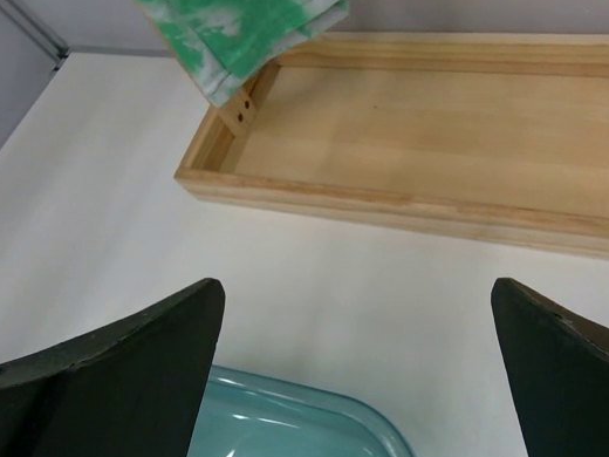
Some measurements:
is it lined up with the cloth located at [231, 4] within 4.4 centimetres or not
no
Give the along-axis distance from the fingertip plane to the cloth. (Unit: cm)
26.7
